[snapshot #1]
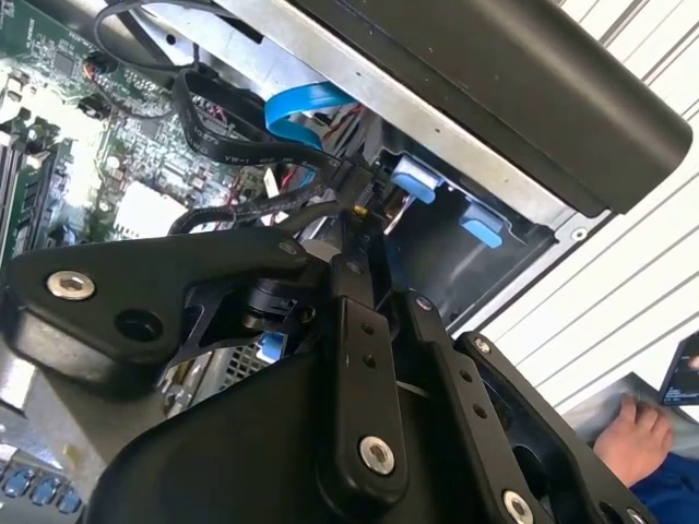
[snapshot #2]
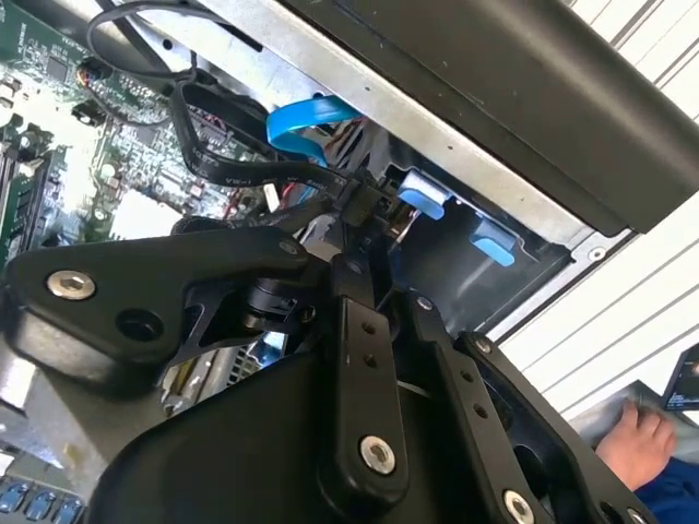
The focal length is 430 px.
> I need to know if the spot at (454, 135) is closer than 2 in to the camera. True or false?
false
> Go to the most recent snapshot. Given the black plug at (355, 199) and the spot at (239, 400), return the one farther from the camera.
the black plug at (355, 199)
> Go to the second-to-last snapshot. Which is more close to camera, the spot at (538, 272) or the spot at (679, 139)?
the spot at (679, 139)
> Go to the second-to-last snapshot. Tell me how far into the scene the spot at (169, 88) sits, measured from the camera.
10.7 in
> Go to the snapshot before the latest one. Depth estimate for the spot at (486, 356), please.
4.6 in
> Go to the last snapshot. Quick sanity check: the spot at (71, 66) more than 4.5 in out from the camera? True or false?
true
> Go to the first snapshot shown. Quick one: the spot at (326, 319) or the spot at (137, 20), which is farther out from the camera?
the spot at (137, 20)
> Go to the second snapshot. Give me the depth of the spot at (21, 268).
2.7 in
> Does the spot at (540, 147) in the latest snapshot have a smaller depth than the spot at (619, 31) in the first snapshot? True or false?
true
